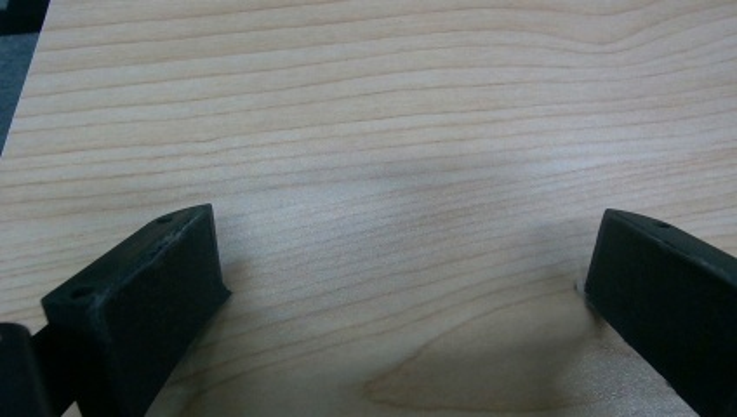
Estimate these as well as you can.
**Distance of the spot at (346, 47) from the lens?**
Estimated at 13.2 centimetres.

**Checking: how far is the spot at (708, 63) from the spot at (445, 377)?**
My estimate is 13.8 centimetres.

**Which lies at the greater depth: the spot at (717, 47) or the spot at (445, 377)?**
The farther one is the spot at (717, 47).

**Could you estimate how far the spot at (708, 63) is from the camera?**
Depth: 12.7 centimetres.

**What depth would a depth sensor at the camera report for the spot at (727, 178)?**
10.9 centimetres, roughly.

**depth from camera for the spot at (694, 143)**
Roughly 11.4 centimetres from the viewpoint.

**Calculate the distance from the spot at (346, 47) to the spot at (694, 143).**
Just about 11.5 centimetres.

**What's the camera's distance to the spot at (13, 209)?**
It's about 10.8 centimetres away.

